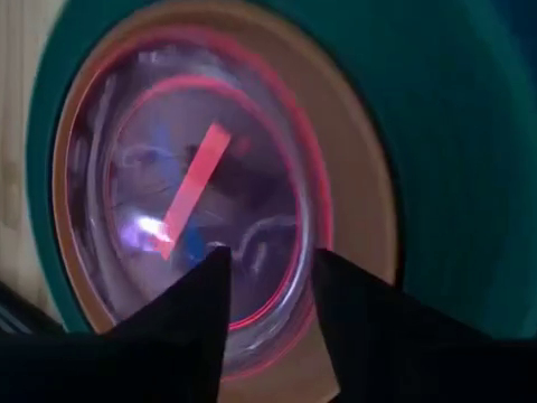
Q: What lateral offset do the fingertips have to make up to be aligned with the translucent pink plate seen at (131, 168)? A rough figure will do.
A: Around 3 in left.
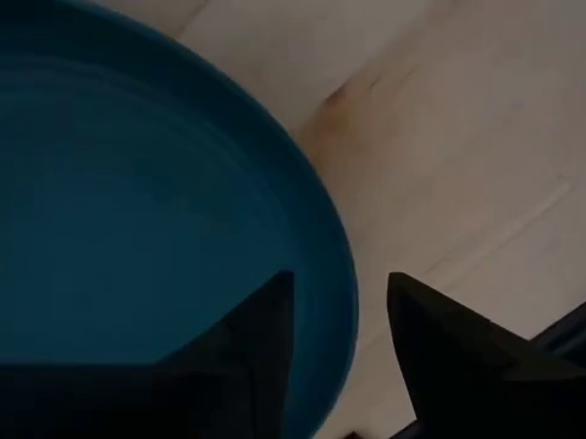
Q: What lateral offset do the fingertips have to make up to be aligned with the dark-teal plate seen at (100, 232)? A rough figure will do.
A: Around 3 in left.
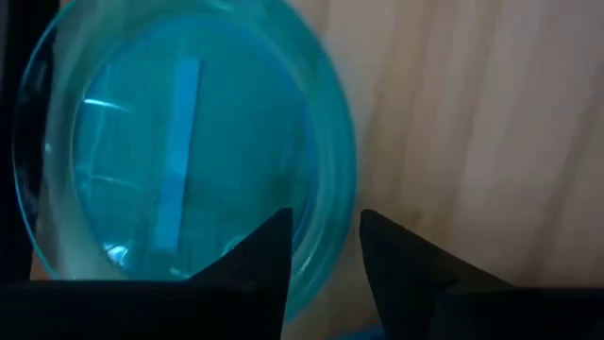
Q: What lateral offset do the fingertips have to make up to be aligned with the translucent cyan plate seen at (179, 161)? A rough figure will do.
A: Around 2 in left.
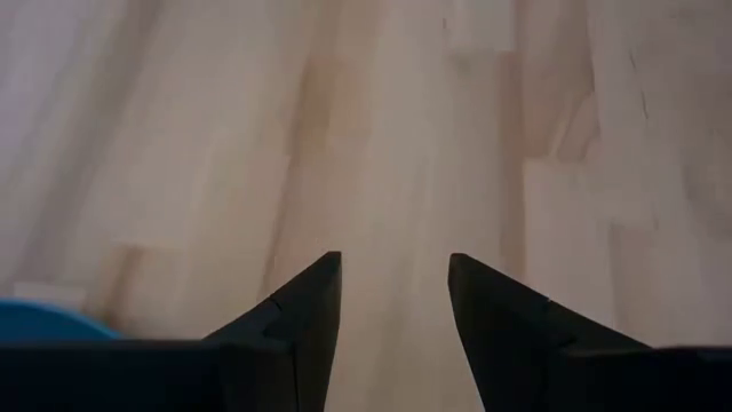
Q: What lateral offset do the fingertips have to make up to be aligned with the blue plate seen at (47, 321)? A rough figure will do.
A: Around 7 in left.
